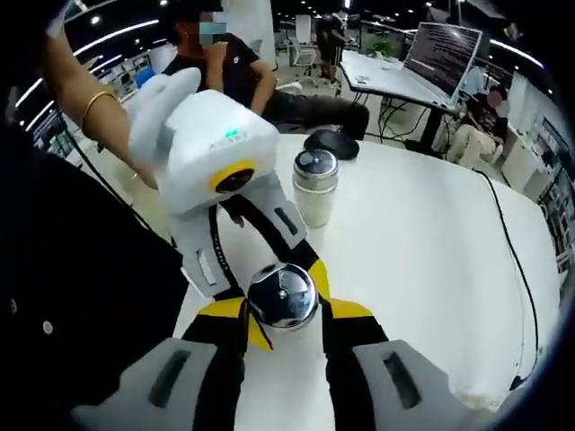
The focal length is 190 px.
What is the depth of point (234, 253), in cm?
21.0
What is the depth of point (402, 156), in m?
0.320
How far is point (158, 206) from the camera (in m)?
1.246
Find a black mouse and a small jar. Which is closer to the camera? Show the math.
Black mouse: at (344, 147), depth ~ 30.3 cm
Small jar: at (308, 179), depth ~ 16.8 cm
Compare the depths: 16.8 < 30.3
Closer to the camera: small jar
